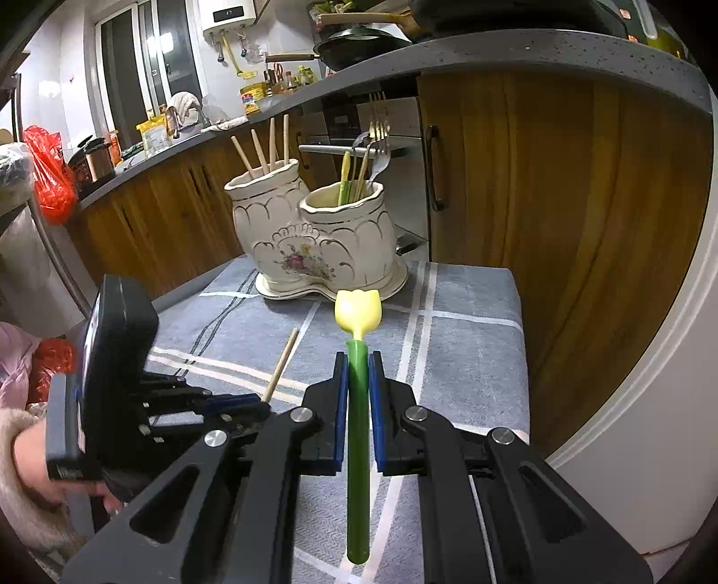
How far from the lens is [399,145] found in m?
0.471

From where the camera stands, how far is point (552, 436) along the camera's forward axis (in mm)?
390

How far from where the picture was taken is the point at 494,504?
49 millimetres

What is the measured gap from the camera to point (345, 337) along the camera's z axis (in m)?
0.272

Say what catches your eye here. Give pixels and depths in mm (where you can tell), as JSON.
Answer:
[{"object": "cream floral double-pot utensil holder", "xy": [309, 238], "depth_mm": 251}, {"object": "white appliance", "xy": [664, 359]}, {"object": "grey countertop", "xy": [448, 49]}]

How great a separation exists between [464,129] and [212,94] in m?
1.765

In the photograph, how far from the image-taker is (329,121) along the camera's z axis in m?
0.650

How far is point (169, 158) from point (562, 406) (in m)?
1.610

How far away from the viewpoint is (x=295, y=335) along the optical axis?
27.9 centimetres

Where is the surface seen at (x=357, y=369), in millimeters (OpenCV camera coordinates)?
(1, 33, 120)

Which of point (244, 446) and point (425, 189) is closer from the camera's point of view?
point (244, 446)

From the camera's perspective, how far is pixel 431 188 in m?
0.434

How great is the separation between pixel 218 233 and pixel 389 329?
130.6 cm

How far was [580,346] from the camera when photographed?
0.294 meters

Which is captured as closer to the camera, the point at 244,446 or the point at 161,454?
the point at 244,446

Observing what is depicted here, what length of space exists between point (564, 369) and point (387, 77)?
56.9cm

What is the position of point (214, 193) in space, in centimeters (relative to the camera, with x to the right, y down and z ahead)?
(-69.9, -50.1, 117.1)

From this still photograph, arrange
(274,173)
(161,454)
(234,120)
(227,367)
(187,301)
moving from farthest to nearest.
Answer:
(187,301), (234,120), (227,367), (274,173), (161,454)
